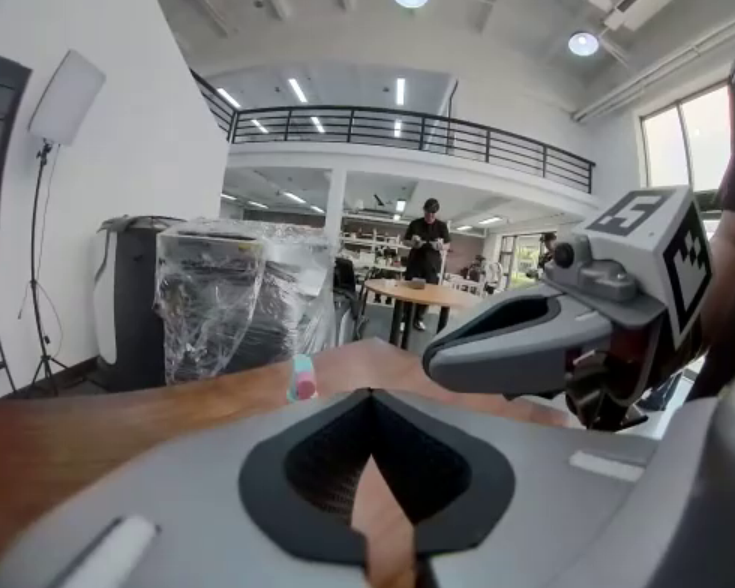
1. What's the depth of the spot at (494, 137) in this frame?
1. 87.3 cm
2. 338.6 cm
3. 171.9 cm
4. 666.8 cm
2
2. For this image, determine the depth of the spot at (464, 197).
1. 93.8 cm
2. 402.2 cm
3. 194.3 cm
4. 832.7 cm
2
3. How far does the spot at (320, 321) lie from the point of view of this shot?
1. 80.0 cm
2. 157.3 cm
1
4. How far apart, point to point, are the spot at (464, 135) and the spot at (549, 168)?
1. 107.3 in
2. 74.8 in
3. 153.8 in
2
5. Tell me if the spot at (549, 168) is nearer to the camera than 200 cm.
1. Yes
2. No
2
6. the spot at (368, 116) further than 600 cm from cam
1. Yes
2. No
2
